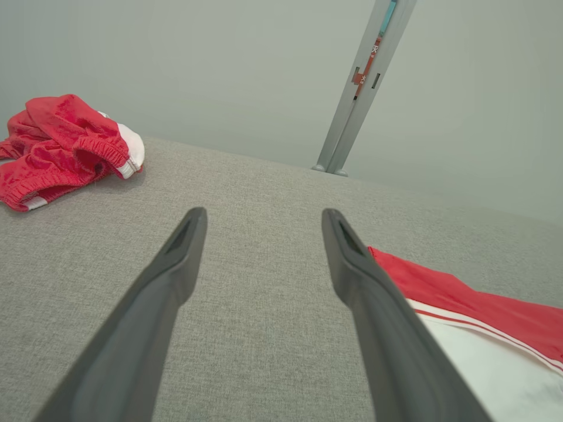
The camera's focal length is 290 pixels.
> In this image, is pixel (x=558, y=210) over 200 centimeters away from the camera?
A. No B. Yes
A
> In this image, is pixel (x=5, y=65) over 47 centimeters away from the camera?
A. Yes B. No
A
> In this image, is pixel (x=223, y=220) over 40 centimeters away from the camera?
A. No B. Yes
A
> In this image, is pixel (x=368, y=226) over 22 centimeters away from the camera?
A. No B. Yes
B
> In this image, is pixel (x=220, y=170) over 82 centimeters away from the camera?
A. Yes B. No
B
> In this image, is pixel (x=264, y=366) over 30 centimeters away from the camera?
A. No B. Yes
A
